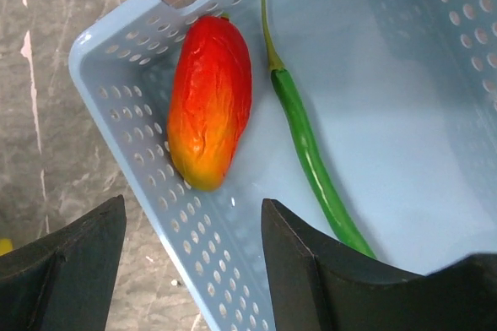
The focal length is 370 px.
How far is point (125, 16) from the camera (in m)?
0.19
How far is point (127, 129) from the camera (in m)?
0.22
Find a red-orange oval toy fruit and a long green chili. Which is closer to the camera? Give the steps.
Red-orange oval toy fruit: pixel (209, 112), depth ≈ 22.1 cm
Long green chili: pixel (338, 218), depth ≈ 25.1 cm
Compare the depths: 22.1 < 25.1
Answer: red-orange oval toy fruit
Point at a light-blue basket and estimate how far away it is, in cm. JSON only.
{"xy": [415, 39], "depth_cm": 23.5}
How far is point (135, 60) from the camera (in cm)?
24.4
